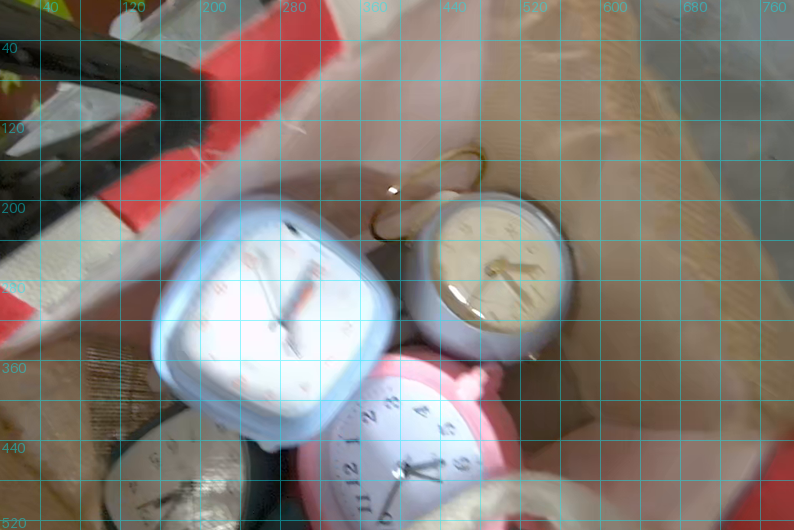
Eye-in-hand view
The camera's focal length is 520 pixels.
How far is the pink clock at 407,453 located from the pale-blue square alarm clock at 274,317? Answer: Around 9.5 cm.
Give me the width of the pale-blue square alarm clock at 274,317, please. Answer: Around 9.1 cm.
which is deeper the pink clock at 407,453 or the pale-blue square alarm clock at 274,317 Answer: The pink clock.
